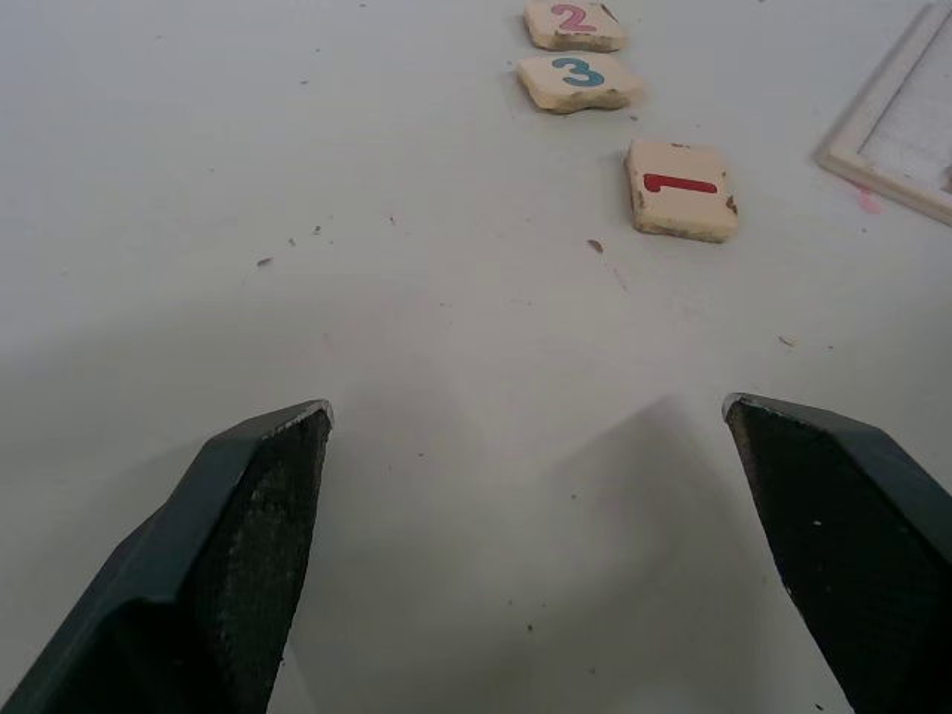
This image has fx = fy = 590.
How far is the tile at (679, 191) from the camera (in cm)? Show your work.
True size ≈ 2.9 cm
Edges: (631, 189), (732, 195)
Apparent size = √((732 - 631)² + (195 - 189)²) = 101 px
Distance = focal length · true size / apparent size = 590 · 2.9 / 101 = 16.9 cm
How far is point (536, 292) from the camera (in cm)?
13.4
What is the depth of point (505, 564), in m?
0.096
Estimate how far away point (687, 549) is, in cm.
10.0
